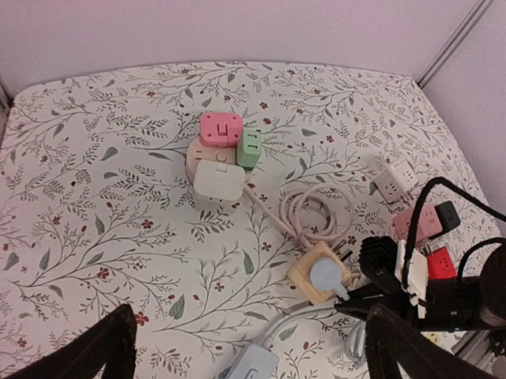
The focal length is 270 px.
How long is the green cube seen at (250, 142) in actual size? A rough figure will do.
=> The maximum extent of the green cube seen at (250, 142) is roughly 2 in.
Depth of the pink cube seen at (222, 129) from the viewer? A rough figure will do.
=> The pink cube seen at (222, 129) sits 15 in from the camera.
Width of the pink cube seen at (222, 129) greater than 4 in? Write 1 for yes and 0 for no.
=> 0
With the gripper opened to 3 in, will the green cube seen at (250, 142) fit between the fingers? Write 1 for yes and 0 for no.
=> 1
